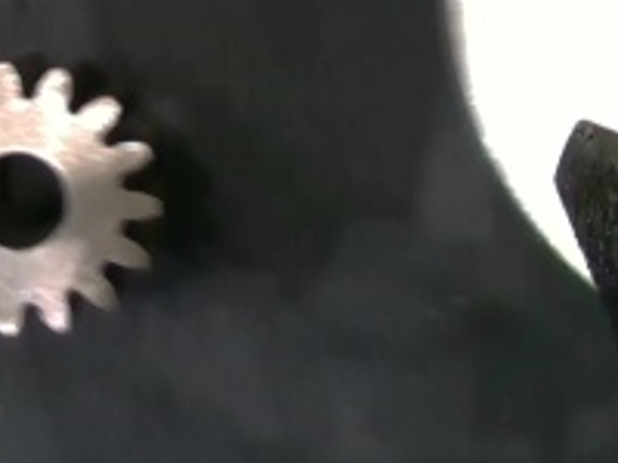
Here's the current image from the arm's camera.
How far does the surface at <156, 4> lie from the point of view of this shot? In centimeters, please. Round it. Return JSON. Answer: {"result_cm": 16}
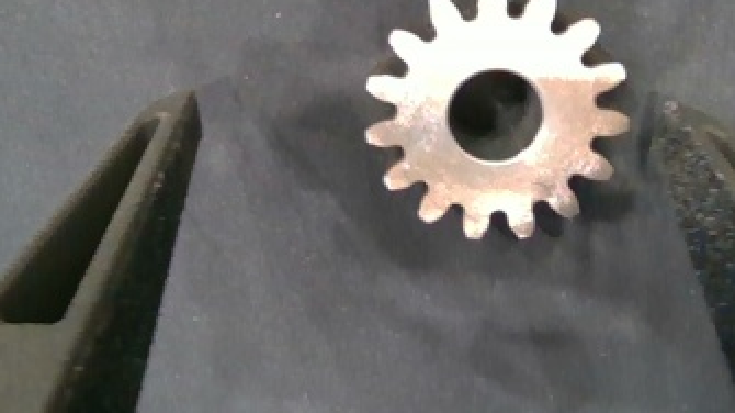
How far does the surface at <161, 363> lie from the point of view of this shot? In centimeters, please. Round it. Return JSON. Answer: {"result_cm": 16}
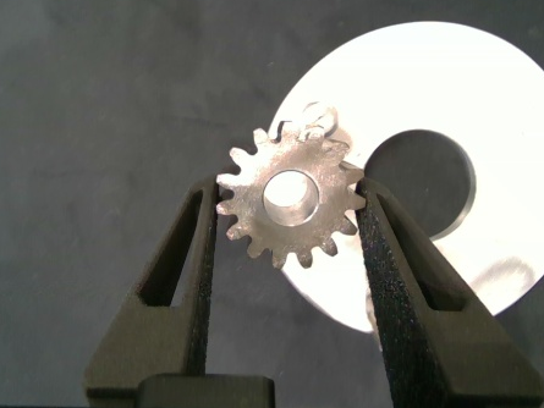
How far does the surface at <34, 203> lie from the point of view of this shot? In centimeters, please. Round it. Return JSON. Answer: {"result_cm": 18}
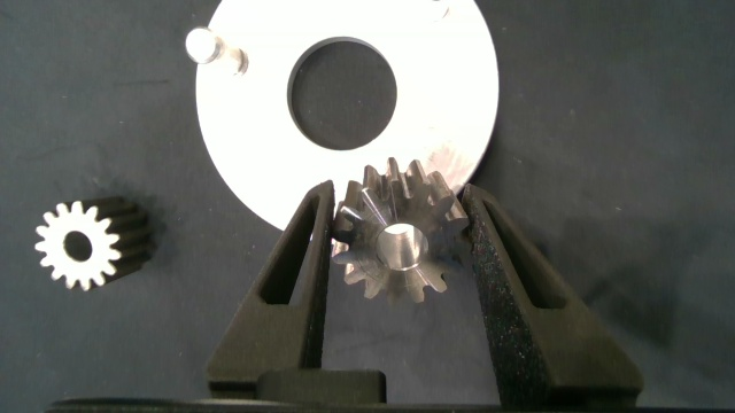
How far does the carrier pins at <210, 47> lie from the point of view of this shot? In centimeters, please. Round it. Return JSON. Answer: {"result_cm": 14}
